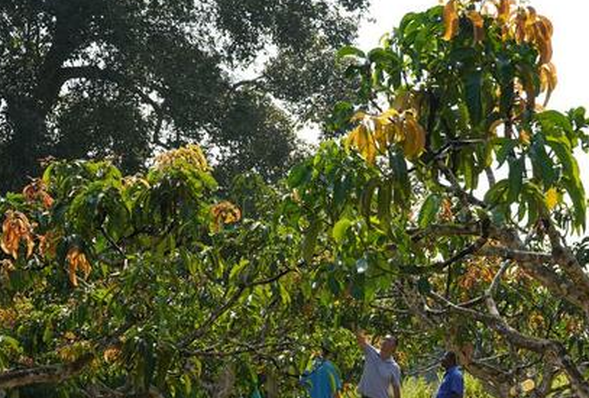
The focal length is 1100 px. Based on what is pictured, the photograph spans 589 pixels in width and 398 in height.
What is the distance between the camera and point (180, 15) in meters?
28.5

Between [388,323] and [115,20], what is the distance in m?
13.1

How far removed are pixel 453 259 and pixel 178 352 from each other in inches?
113

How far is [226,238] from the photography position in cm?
831

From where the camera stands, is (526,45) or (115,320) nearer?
(526,45)

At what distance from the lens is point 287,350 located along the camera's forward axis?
9.93 metres

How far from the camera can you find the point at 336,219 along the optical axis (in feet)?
16.5

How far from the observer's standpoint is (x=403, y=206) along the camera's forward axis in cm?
452

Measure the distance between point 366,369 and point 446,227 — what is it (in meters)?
8.98

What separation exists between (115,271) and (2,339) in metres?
1.25

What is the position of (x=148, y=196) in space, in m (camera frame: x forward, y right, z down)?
(6.84, -0.91, -0.02)

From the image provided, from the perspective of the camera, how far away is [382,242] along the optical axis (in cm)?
557

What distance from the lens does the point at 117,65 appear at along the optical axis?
91.6 feet

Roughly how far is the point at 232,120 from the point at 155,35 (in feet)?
9.55

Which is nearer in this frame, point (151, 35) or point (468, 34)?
point (468, 34)

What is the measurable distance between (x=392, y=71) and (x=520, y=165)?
1216 millimetres

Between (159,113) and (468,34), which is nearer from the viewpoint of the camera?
(468,34)

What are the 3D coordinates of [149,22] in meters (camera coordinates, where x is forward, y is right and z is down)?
(28.16, -3.68, -4.48)

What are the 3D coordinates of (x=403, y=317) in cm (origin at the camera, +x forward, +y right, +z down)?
(1588, 158, 173)

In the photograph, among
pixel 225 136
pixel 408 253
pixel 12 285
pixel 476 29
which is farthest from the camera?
pixel 225 136

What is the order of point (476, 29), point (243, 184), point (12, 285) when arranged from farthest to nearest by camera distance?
point (243, 184) > point (12, 285) > point (476, 29)

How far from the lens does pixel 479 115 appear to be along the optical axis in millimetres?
4706

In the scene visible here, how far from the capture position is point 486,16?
5081 mm
